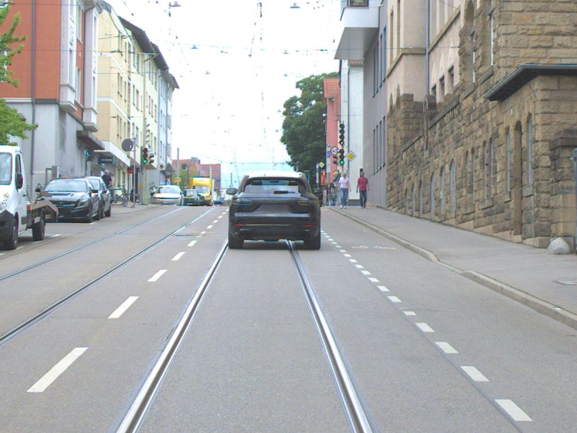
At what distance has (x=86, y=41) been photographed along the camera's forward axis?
75.7 metres

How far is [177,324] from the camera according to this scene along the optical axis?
17.0 metres

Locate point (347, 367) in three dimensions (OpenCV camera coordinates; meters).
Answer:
(0.49, 1.26, 13.58)

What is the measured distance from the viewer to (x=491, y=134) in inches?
1660

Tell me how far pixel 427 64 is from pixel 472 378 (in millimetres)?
52573

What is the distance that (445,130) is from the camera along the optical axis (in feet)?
177

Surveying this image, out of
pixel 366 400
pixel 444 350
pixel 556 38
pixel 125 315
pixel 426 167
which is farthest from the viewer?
pixel 426 167

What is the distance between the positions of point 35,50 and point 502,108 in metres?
25.3

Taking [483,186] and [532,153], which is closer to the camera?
[532,153]

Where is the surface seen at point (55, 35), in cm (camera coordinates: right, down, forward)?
(-1053, -811, 7317)

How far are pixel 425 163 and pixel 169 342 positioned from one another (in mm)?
46430

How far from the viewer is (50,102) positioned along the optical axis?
73.1m

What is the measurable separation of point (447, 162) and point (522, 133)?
15.8 metres

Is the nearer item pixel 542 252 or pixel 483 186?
pixel 542 252

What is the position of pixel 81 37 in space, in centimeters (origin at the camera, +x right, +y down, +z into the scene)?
(-949, -818, 7434)

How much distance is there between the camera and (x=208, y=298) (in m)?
20.5

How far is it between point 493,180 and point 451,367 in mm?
28639

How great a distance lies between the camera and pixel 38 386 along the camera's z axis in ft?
39.4

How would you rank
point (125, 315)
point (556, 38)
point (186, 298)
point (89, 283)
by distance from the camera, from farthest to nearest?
point (556, 38), point (89, 283), point (186, 298), point (125, 315)

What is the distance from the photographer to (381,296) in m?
21.3

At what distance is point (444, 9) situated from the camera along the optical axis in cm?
6427

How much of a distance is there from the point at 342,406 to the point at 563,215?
73.9 feet

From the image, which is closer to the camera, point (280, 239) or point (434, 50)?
point (280, 239)
